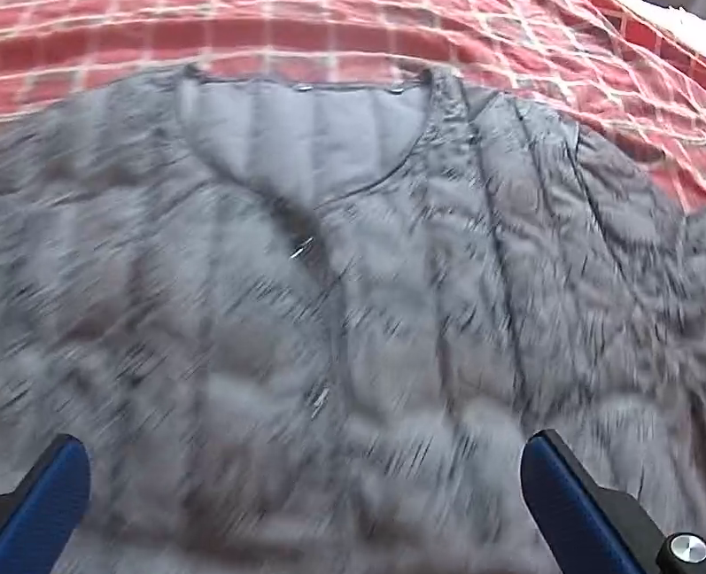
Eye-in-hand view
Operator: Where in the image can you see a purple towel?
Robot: I don't see the purple towel anywhere in the frame.
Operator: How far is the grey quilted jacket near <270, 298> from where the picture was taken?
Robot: 10 in.
